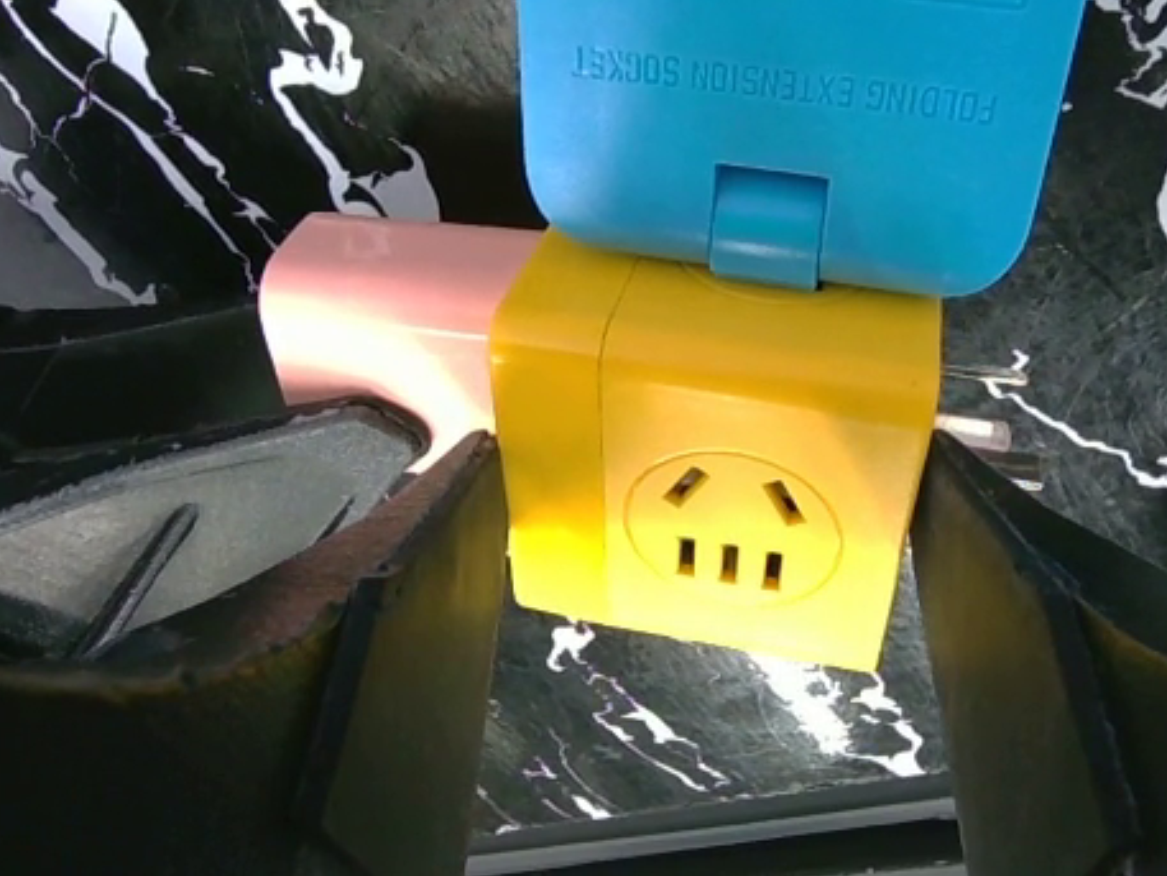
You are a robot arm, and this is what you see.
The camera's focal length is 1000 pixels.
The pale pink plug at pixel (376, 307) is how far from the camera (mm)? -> 150
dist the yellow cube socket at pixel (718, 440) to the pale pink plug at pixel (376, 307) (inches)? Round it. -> 2
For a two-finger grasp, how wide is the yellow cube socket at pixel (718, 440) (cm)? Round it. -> 6
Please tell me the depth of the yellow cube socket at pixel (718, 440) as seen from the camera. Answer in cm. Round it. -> 13
